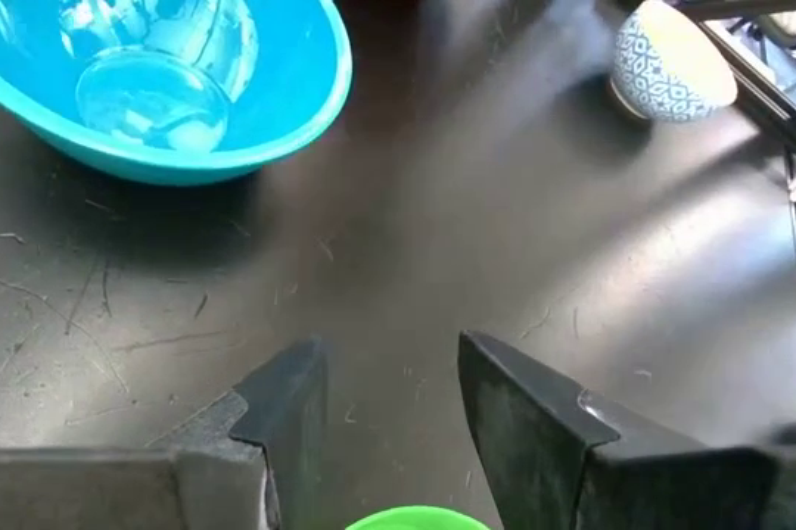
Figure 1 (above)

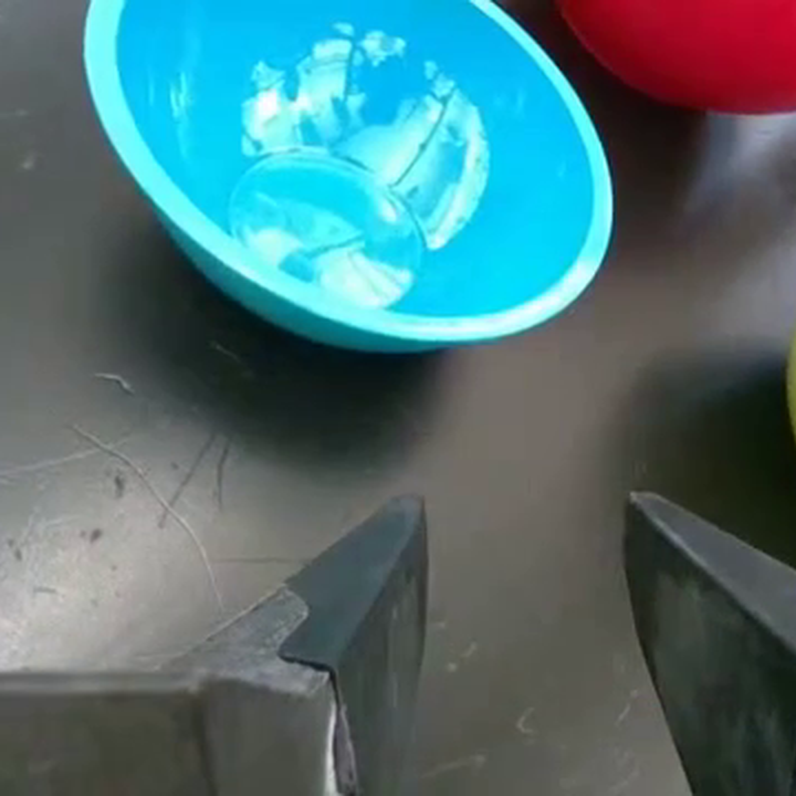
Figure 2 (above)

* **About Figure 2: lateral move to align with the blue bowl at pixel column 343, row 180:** 5.4 cm left
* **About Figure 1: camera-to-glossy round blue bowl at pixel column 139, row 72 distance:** 23.6 cm
